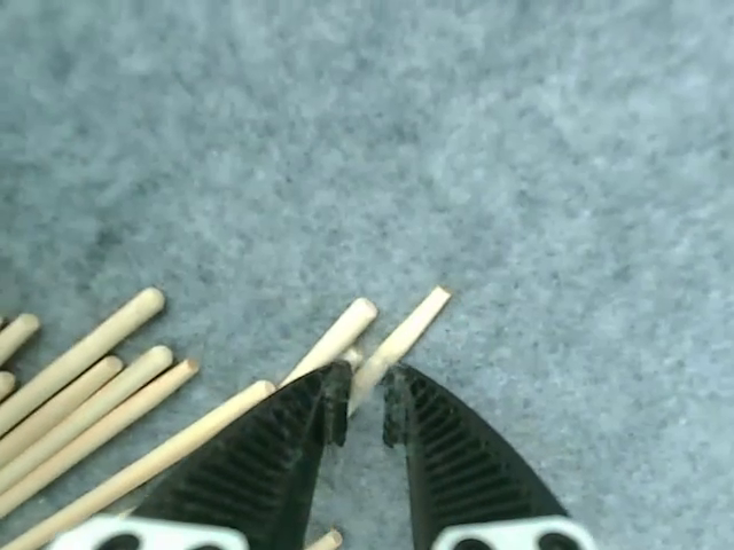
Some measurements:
Q: What's the z-distance of the spot at (571, 384) from the camera?
Options: 3.6 centimetres | 11.4 centimetres | 6.4 centimetres
A: 11.4 centimetres
Q: From the camera's point of view, is the spot at (34, 116) or the spot at (623, 457) farther away?
Options: the spot at (623, 457) | the spot at (34, 116)
A: the spot at (623, 457)
Q: Estimate depth: the spot at (118, 147).
Options: 14.1 centimetres | 9.6 centimetres | 6.6 centimetres
A: 9.6 centimetres
Q: How far does the camera sit from the spot at (403, 123)?
Options: 9.2 centimetres | 6.0 centimetres
A: 9.2 centimetres
Q: Which one's nearer, the spot at (215, 374) or the spot at (467, 94)?
Options: the spot at (467, 94) | the spot at (215, 374)
A: the spot at (467, 94)
